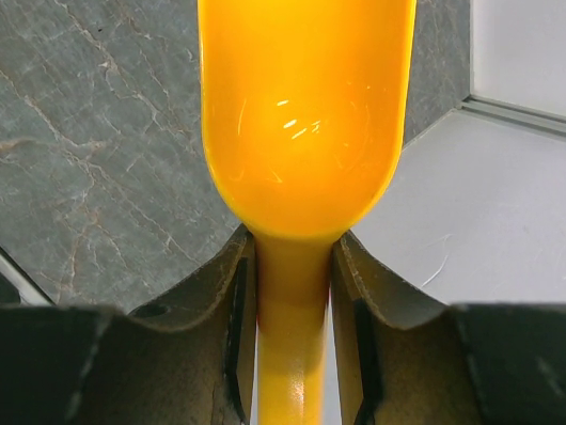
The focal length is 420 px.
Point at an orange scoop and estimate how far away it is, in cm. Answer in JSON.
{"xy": [303, 73], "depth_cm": 10.5}
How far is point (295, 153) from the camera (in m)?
0.110
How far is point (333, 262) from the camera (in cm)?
12.2
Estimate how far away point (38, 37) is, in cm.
32.6
